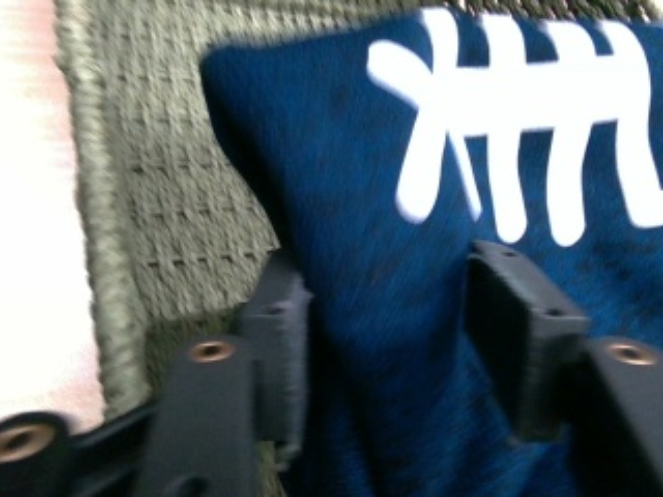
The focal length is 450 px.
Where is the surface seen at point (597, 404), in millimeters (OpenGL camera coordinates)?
(36, -21, -59)

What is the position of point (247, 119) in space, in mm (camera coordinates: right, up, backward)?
(-16, 25, -89)

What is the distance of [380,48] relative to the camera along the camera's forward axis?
97mm

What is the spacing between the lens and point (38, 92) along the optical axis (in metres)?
0.215

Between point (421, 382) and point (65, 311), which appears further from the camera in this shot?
point (65, 311)

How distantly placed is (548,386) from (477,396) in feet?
0.097

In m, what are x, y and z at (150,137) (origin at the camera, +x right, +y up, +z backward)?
(-0.088, 0.054, -0.223)

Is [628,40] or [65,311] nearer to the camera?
[628,40]

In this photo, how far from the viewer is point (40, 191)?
199mm

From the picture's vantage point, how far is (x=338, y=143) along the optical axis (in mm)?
90

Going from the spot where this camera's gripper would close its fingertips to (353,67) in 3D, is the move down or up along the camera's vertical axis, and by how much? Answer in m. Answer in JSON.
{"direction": "up", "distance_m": 0.045}

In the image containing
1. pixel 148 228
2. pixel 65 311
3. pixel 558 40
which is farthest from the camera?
pixel 148 228

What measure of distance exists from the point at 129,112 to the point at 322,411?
0.189 meters

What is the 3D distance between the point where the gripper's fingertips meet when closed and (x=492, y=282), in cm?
3.3

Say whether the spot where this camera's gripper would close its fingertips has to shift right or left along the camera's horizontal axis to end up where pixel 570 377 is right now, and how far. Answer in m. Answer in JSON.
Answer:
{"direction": "right", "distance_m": 0.023}

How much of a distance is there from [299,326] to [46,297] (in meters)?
0.150

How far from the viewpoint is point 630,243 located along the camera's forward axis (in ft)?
0.466

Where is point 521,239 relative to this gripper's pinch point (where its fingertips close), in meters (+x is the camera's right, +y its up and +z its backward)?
(0.037, 0.010, -0.007)

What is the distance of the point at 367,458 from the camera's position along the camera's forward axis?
0.093m

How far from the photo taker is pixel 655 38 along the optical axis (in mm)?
147

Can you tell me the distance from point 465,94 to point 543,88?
1.26 inches

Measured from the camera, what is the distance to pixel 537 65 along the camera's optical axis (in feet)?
0.396

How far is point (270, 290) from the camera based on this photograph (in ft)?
0.274

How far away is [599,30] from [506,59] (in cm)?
5.0

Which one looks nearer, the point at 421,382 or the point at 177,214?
the point at 421,382

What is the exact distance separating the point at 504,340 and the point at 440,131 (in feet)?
0.152

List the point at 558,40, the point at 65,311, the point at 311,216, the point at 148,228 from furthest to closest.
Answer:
the point at 148,228 → the point at 65,311 → the point at 558,40 → the point at 311,216
